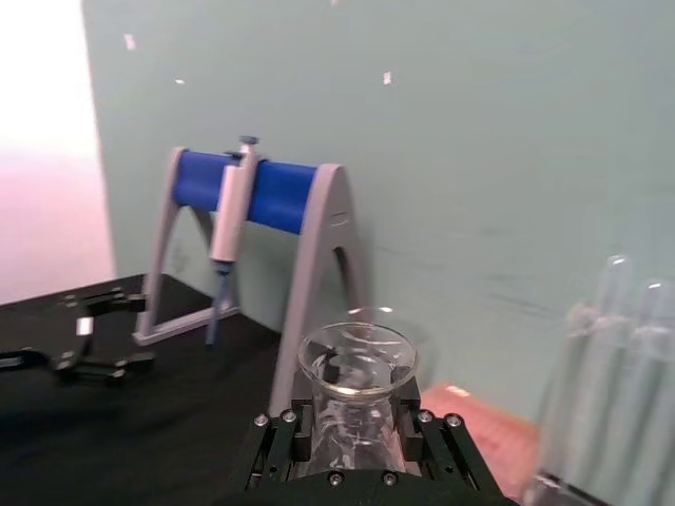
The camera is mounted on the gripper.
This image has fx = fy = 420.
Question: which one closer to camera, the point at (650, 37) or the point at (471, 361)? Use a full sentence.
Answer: Of the point at (650, 37) and the point at (471, 361), the one in front from the camera's view is the point at (650, 37).

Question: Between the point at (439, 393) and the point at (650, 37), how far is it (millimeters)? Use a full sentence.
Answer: The segment joining the point at (650, 37) and the point at (439, 393) has a length of 340 millimetres.

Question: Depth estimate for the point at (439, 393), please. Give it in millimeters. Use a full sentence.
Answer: The depth of the point at (439, 393) is 418 millimetres.

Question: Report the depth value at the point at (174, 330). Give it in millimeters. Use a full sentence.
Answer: Along the camera's viewing axis, the point at (174, 330) is 611 millimetres out.

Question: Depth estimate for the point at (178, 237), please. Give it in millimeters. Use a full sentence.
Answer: The camera is separated from the point at (178, 237) by 801 millimetres.

